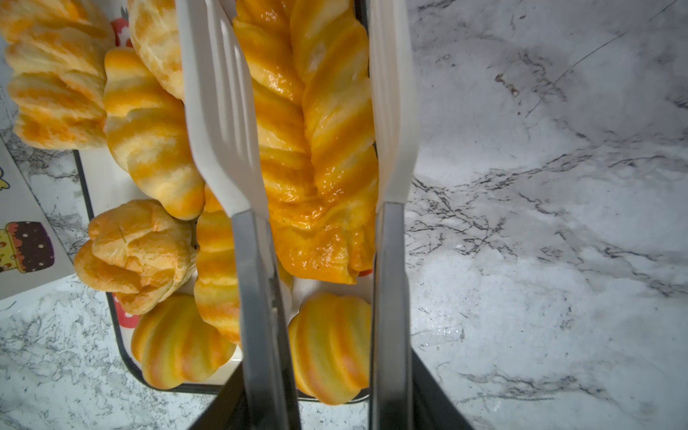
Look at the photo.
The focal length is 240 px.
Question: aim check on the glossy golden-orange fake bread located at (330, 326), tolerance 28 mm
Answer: No

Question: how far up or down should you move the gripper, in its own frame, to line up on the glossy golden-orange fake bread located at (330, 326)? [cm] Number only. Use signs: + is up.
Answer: -5.7

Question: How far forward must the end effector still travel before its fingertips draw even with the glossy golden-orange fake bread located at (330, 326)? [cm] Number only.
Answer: 5.2

